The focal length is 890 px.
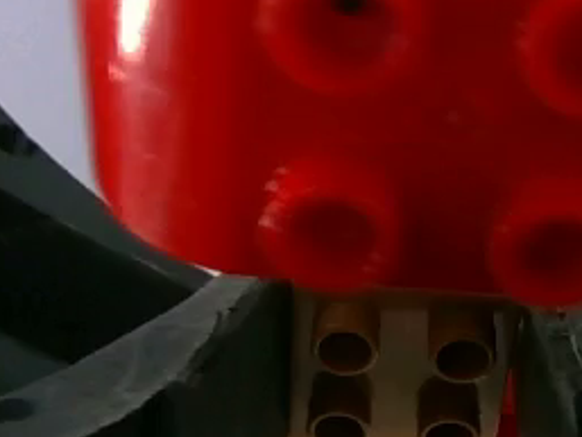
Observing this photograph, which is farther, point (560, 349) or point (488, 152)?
point (560, 349)

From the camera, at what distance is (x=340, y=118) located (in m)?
0.062

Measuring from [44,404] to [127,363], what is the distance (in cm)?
1.3

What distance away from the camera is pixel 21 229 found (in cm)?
17.7

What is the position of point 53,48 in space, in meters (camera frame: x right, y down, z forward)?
(-0.198, -0.145, 0.783)

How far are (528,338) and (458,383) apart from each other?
1.6 cm

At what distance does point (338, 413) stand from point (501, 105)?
7.4 centimetres

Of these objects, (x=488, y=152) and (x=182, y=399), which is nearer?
(x=488, y=152)

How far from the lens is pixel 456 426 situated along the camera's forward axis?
0.425 feet

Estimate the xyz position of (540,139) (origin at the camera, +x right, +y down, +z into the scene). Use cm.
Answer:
(1.7, -0.5, 6.0)

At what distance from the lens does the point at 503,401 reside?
0.422 ft

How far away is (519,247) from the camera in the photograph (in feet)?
0.206

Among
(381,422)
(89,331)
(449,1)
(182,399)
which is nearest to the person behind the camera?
(449,1)

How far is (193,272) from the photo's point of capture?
17.4 centimetres

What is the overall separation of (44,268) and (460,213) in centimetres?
12.9

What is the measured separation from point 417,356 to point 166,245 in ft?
0.186

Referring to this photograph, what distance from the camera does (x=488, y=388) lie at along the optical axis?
0.124 metres

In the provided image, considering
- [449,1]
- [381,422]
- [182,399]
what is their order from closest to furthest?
[449,1] < [182,399] < [381,422]

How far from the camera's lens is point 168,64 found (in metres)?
0.063

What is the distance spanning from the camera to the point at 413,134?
6.1 centimetres

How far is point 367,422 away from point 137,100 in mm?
72

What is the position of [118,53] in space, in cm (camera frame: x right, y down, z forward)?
(-1.2, -1.2, 6.6)

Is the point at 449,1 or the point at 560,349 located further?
the point at 560,349
